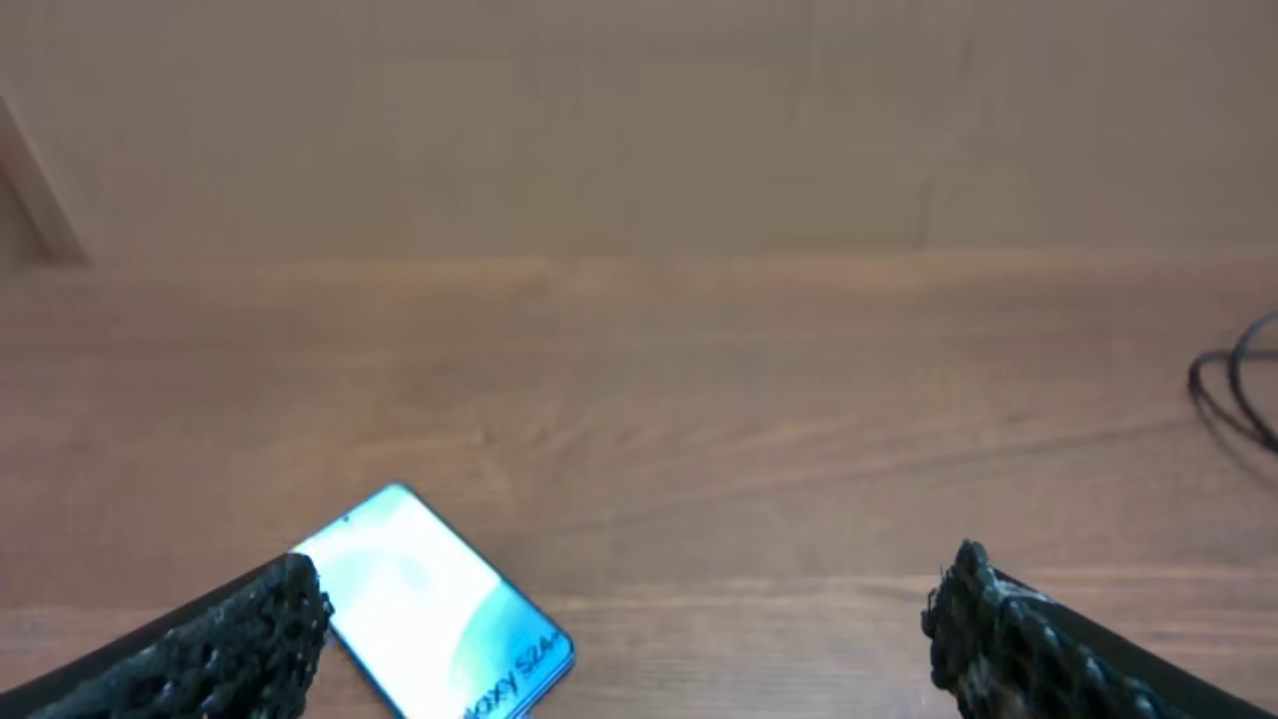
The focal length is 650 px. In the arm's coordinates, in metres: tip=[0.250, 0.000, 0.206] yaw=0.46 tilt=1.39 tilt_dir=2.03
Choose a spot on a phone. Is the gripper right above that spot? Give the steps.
Phone: pixel (464, 652)
Going straight down, the gripper lands: below the picture
Offset right in the picture ≈ -0.080 m
Offset up in the picture ≈ 0.104 m
Picture right, in the arm's axes = (cos(yaw), sin(yaw)) = (cos(0.46), sin(0.46)) = (0.896, 0.444)
Picture up, in the arm's axes = (-sin(yaw), cos(yaw)) = (-0.444, 0.896)
Move = offset right × picture right + offset up × picture up = -0.080 × (0.896, 0.444) + 0.104 × (-0.444, 0.896) = (-0.118, 0.058) m
Goal = tip + move = (0.250, 0.000) + (-0.118, 0.058) = (0.132, 0.058) m
Distance to move = √((-0.118)² + 0.058²) = 0.131 m
Lined up (within 0.02 m)? 0.131 ≥ 0.02, so no
